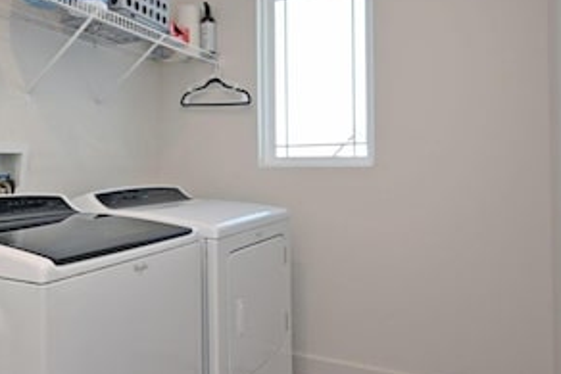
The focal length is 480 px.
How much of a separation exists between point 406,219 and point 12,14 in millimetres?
1993

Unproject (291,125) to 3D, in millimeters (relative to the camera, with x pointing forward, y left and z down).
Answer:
(2700, -23, -348)

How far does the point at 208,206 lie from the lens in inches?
85.9

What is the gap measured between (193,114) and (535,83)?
5.36 feet

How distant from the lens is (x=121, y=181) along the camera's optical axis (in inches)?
98.9

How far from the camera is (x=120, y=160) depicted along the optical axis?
249 centimetres

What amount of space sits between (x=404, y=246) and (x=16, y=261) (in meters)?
1.86

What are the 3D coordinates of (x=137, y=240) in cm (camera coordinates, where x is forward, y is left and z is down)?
(131, 42, 15)

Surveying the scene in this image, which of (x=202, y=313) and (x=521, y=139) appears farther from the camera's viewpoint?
(x=521, y=139)

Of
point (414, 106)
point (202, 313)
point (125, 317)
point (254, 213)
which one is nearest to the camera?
point (125, 317)

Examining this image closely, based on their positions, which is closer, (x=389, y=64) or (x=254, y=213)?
(x=254, y=213)

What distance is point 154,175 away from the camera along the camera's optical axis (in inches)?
111

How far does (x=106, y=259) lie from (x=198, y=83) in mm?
1782

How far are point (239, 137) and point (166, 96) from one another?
552 millimetres

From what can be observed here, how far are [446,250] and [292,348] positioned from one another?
0.92m

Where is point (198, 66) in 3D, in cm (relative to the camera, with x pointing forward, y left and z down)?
(273, 50, -72)

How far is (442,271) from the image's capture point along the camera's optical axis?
241cm

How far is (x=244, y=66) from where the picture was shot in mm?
2644

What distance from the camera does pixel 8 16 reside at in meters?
1.73

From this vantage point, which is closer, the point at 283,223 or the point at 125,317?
the point at 125,317

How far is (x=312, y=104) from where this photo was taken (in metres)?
2.66

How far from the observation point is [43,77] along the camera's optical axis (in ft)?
6.26

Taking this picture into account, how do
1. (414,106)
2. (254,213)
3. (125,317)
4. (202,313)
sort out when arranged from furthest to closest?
(414,106)
(254,213)
(202,313)
(125,317)
